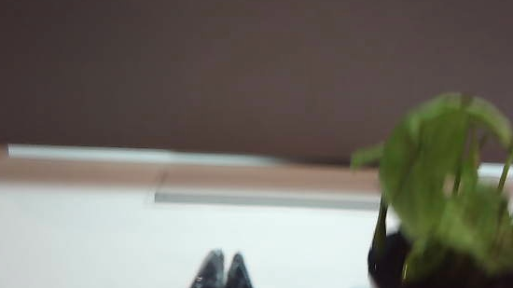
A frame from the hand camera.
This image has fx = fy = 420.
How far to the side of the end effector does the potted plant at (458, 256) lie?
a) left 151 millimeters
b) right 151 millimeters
b) right 151 millimeters
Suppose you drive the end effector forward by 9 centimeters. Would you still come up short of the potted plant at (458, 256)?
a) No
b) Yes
b) Yes
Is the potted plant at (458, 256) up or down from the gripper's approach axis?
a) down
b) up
a) down
